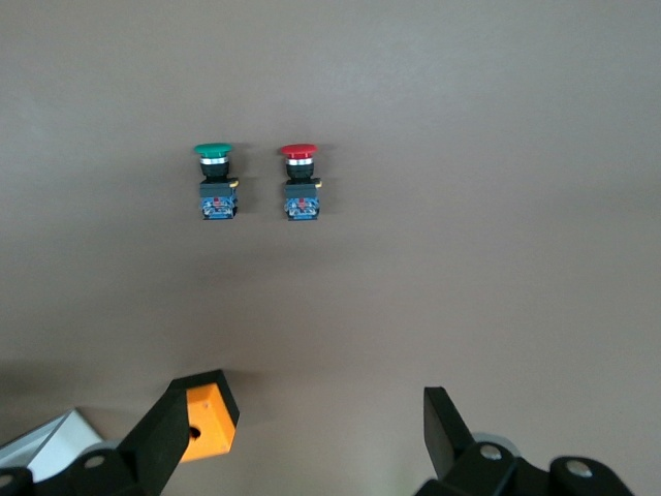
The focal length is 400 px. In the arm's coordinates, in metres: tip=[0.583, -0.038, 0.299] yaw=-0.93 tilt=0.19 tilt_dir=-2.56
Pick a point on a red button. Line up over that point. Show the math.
Red button: at (301, 186)
Spot straight below the gripper: (323, 219)
Gap right in the picture ≈ -0.023 m
Gap up in the picture ≈ 0.042 m
Picture right, in the arm's axes = (cos(yaw), sin(yaw)) = (cos(-0.93), sin(-0.93)) = (0.598, -0.802)
Picture up, in the arm's axes = (-sin(yaw), cos(yaw)) = (0.802, 0.598)
Move = gap right × picture right + gap up × picture up = -0.023 × (0.598, -0.802) + 0.042 × (0.802, 0.598) = (0.020, 0.044) m
New position = tip + move = (0.583, -0.038) + (0.020, 0.044) = (0.603, 0.006) m
Distance to move = √(0.020² + 0.044²) = 0.048 m
Lined up before the move (within 0.02 m)? 0.048 ≥ 0.02, so no
